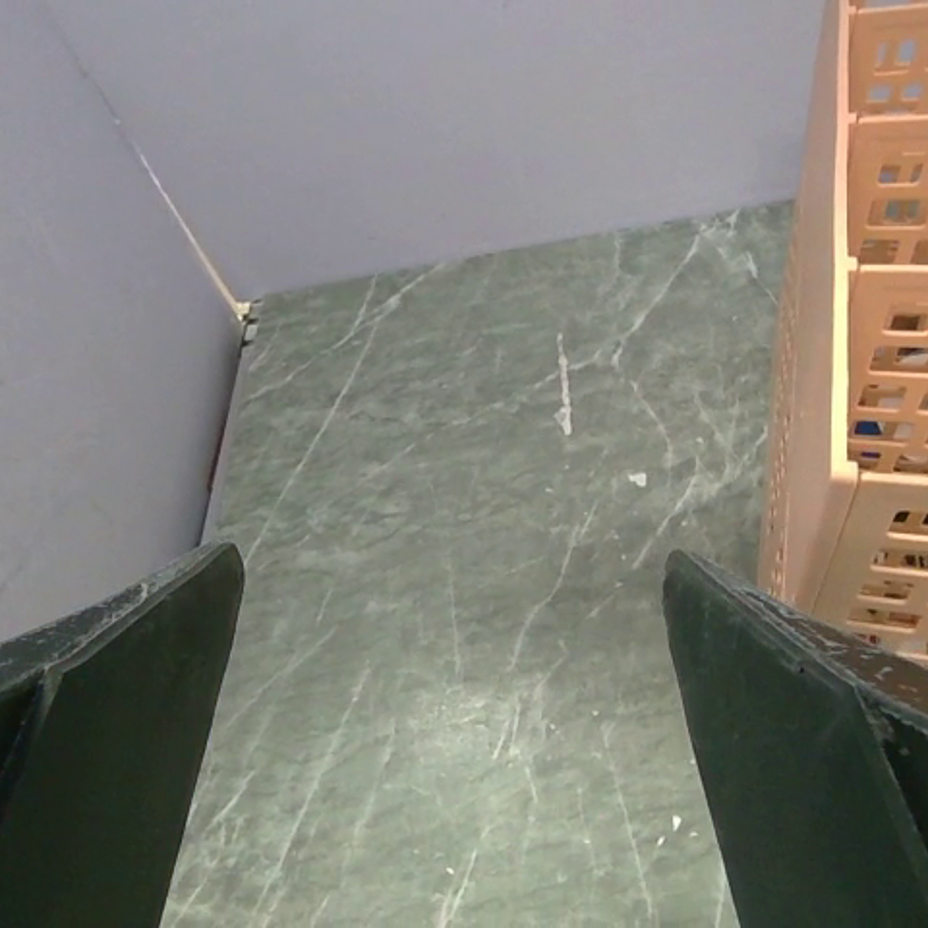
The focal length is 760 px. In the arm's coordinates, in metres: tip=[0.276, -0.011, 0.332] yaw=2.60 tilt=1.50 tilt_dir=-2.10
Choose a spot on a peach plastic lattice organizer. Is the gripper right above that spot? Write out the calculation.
Peach plastic lattice organizer: pixel (921, 526)
Going straight down, the gripper lands at: (584, 853)
Gap right in the image ≈ 0.116 m
Gap up in the image ≈ 0.040 m
Image right, in the arm's axes = (cos(yaw), sin(yaw)) = (cos(2.60), sin(2.60)) = (-0.857, 0.516)
Image up, in the arm's axes = (-sin(yaw), cos(yaw)) = (-0.516, -0.857)
Move = gap right × image right + gap up × image up = 0.116 × (-0.857, 0.516) + 0.040 × (-0.516, -0.857) = (-0.120, 0.026) m
Target = tip + move = (0.276, -0.011) + (-0.120, 0.026) = (0.156, 0.015) m
Distance to move = √((-0.120)² + 0.026²) = 0.123 m
Lined up (within 0.02 m)? 0.123 ≥ 0.02, so no
